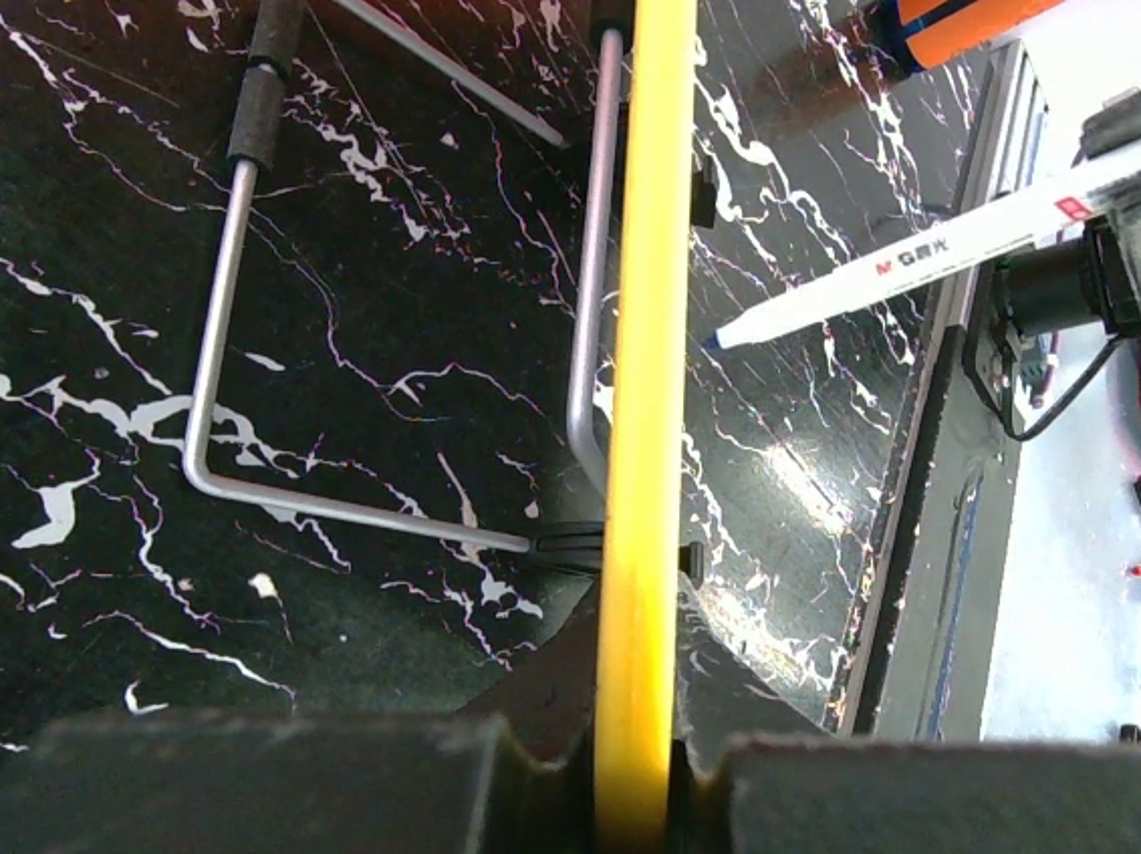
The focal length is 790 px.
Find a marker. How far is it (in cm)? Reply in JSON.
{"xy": [1081, 192], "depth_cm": 15.4}
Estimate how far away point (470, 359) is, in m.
0.258
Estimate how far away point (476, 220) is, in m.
0.265
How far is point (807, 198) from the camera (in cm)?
42.3
